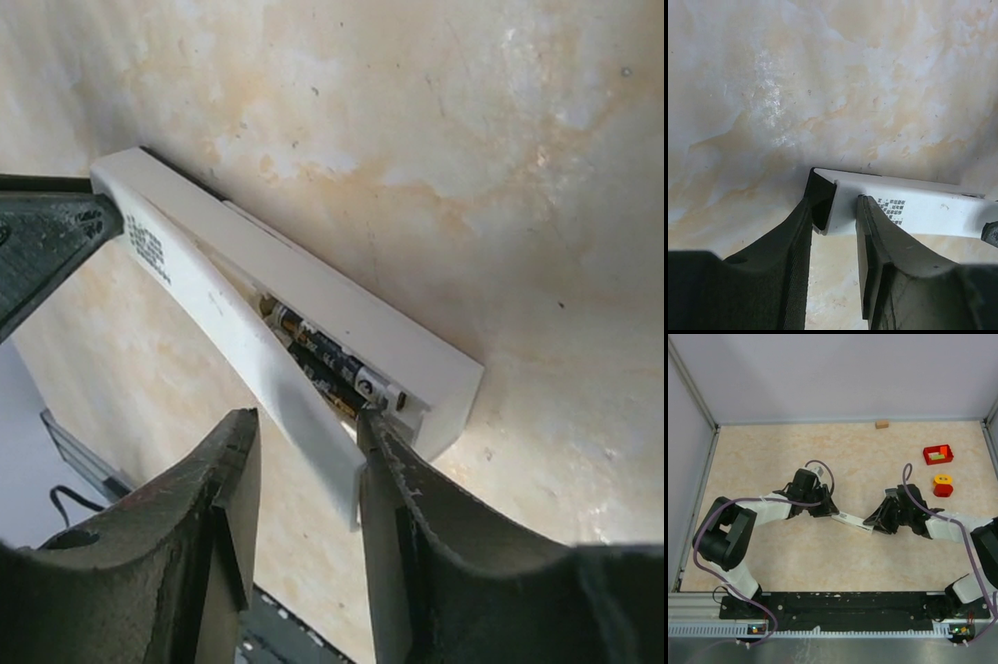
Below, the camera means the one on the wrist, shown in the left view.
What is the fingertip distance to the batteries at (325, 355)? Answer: It measures 1.6 cm.
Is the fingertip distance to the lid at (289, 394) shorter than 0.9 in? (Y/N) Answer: Y
